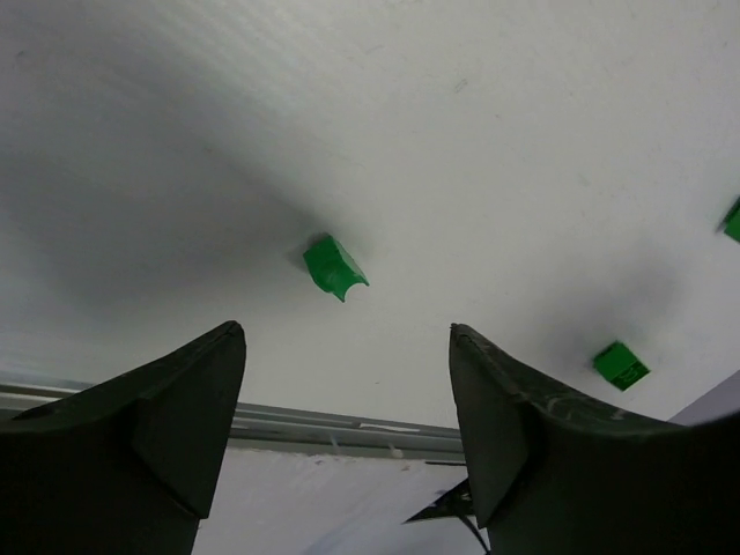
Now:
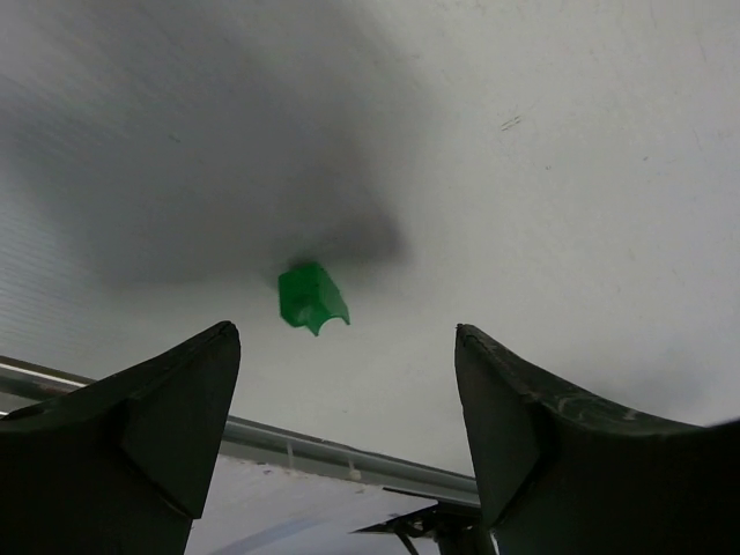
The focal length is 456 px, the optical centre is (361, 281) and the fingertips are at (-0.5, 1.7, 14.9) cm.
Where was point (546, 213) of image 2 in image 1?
[507, 156]
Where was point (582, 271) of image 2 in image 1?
[549, 202]
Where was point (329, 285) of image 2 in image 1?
[345, 254]
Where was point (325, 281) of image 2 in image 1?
[342, 250]
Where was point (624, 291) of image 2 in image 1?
[589, 215]
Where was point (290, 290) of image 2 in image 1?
[315, 261]
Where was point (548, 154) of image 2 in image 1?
[496, 105]
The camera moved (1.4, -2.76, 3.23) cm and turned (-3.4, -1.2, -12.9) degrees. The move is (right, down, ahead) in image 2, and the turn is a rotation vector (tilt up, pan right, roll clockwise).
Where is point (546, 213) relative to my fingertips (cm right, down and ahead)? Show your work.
In image 1: (507, 156)
Lens distortion: small
Without the rotation = (507, 156) rotated by (3.4, 1.2, 12.9) degrees = (548, 164)
Shift in y = 164 − 213 = -49 px
Pixels from centre = 164 − 281 = -117 px
Depth = (focal length × move down − pixels from centre × move ahead) ÷ shift = (456 × (-2.76) − (-117) × 3.23) ÷ (-49) = (-1258.56 − (-377.91)) ÷ (-49) = -880.65 ÷ (-49) = 18.0 cm
Right of the camera = (x − centre x) × depth ÷ focal length = (546 − 361) × 18.0 ÷ 456 = 7.3 cm
Down from the camera = (y − centre y) × depth ÷ focal length = (213 − 281) × 18.0 ÷ 456 = -2.7 cm
Offset = (right, down, depth) − fingertips = (7.3, -2.7, 18.0) − (-0.5, 1.7, 14.9) = (7.8, -4.4, 3.1) cm
Between the fingers? no
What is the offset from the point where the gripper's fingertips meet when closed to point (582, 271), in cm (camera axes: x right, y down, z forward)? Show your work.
In image 1: (549, 202)
Lens distortion: small
Without the rotation = (549, 202) rotated by (3.4, 1.2, 12.9) degrees = (578, 219)
Shift in y = 219 − 271 = -52 px
Pixels from centre = 219 − 281 = -62 px
Depth = (focal length × move down − pixels from centre × move ahead) ÷ shift = (456 × (-2.76) − (-62) × 3.23) ÷ (-52) = (-1258.56 − (-200.26)) ÷ (-52) = -1058.3 ÷ (-52) = 20.4 cm
Right of the camera = (x − centre x) × depth ÷ focal length = (582 − 361) × 20.4 ÷ 456 = 9.9 cm
Down from the camera = (y − centre y) × depth ÷ focal length = (271 − 281) × 20.4 ÷ 456 = -0.4 cm
Offset = (right, down, depth) − fingertips = (9.9, -0.4, 20.4) − (-0.5, 1.7, 14.9) = (10.4, -2.1, 5.5) cm
Between the fingers? no
